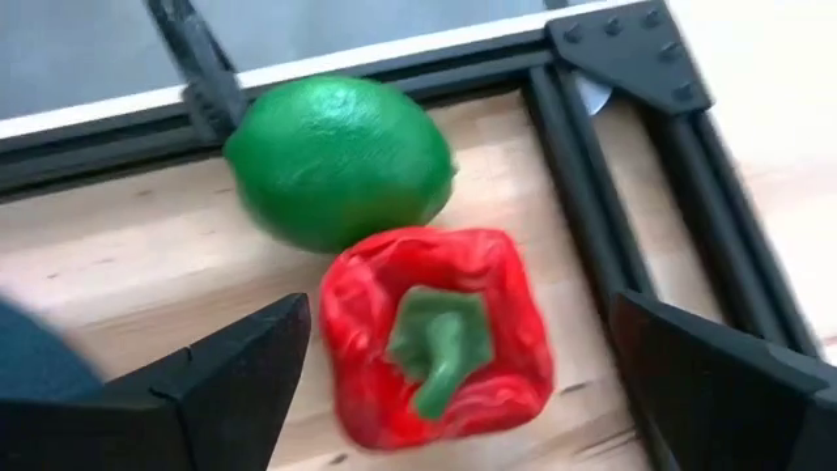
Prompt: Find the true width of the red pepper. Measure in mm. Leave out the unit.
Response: 63

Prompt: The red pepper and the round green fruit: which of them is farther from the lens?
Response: round green fruit

